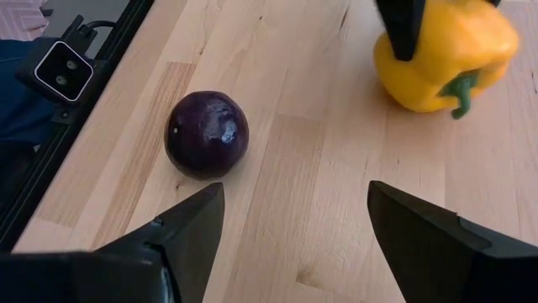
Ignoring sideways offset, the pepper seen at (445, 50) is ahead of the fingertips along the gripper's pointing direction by 3 inches.
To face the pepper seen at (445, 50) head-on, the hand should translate 4 inches right and 2 inches up.
